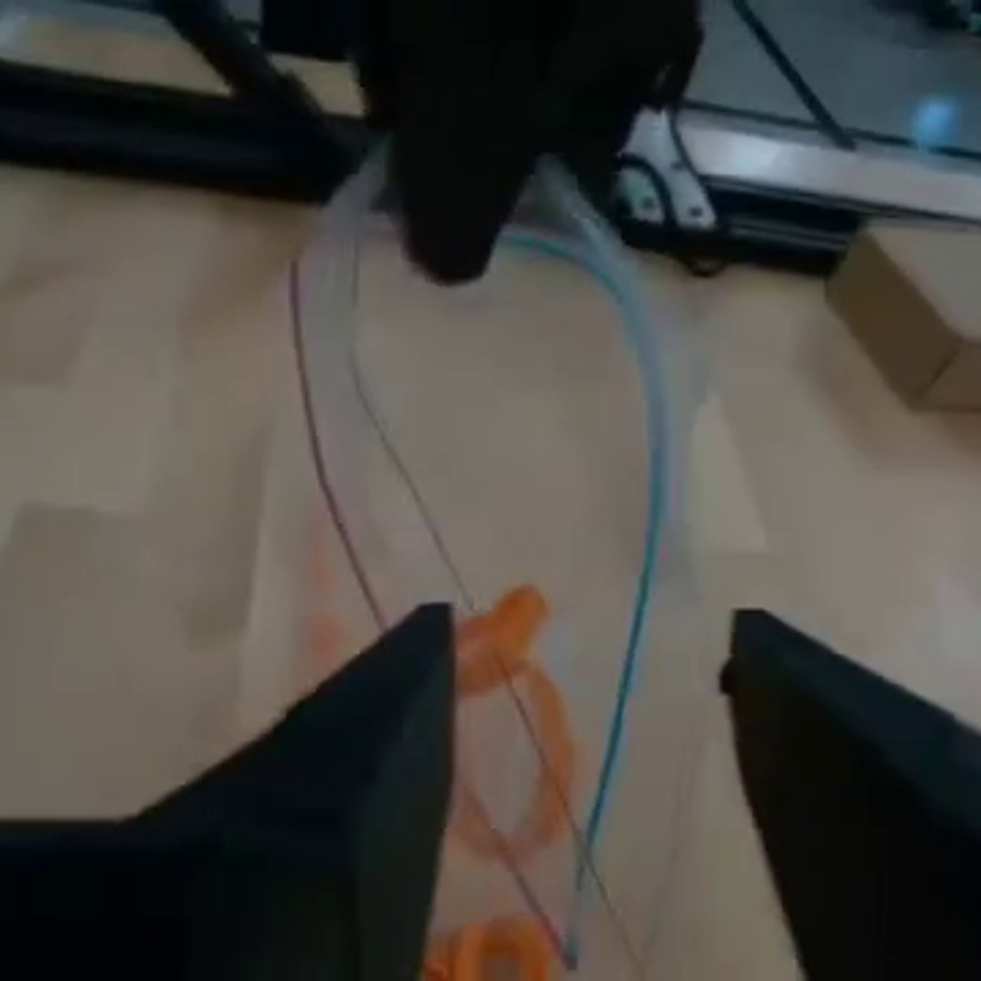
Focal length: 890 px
Q1. What's the distance from the claw tips to the small tan cardboard box at (976, 336) (centimeters)? Round it. Tell me briefly.
A1. Straight-line range from the fingertips to the small tan cardboard box at (976, 336): 42 centimeters.

